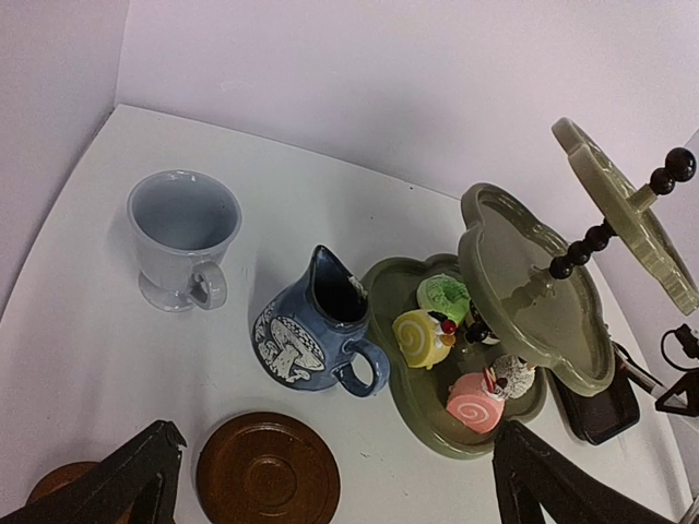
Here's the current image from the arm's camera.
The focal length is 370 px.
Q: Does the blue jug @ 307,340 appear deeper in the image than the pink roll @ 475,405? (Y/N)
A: N
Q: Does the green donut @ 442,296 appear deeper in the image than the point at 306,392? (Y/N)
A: Y
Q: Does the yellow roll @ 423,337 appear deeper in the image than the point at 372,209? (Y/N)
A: N
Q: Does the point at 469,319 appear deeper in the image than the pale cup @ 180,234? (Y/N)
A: Y
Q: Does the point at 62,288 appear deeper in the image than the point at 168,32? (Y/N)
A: N
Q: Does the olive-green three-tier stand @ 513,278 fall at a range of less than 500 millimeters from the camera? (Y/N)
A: Y
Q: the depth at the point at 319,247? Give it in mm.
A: ~299 millimeters
